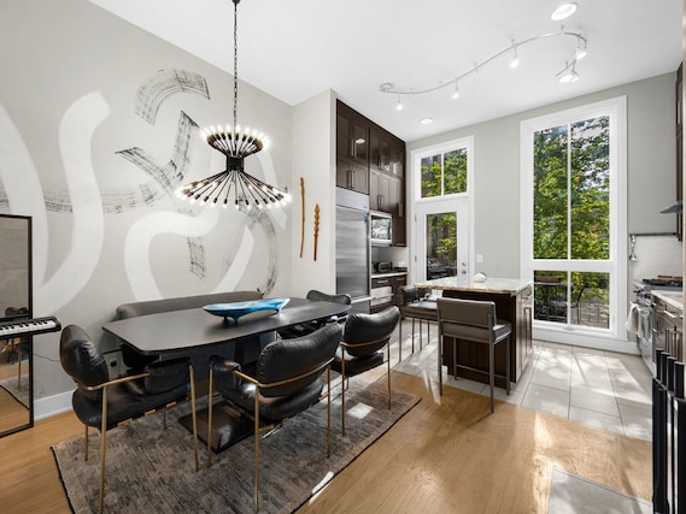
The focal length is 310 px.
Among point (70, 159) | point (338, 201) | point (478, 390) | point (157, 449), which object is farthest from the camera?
point (338, 201)

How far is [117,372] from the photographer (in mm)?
2578

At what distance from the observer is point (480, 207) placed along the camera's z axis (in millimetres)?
5052

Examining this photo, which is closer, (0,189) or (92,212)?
(0,189)

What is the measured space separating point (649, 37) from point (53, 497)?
233 inches

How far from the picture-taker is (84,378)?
1.45 metres

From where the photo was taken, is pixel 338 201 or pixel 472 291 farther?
pixel 338 201

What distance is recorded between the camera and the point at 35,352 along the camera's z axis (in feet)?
7.40

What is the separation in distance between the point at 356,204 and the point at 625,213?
11.1 ft

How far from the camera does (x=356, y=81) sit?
384 cm

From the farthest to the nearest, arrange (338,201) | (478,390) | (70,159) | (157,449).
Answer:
1. (338,201)
2. (478,390)
3. (70,159)
4. (157,449)

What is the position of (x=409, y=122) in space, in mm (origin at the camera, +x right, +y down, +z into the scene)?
(1064, -2206, 5039)

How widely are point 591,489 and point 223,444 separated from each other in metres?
2.04

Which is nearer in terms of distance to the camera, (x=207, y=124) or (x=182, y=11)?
(x=182, y=11)

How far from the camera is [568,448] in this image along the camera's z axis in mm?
2084

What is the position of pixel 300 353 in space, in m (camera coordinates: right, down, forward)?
(-0.22, 0.49, 1.56)

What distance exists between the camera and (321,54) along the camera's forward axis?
3.31m

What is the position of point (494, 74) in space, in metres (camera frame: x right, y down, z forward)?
(1.78, -2.17, 3.70)

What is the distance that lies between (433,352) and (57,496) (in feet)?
11.8

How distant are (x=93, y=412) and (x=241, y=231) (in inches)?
95.2

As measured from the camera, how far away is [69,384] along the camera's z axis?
95.7 inches

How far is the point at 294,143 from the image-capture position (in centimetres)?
436

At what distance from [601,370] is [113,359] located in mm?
4843
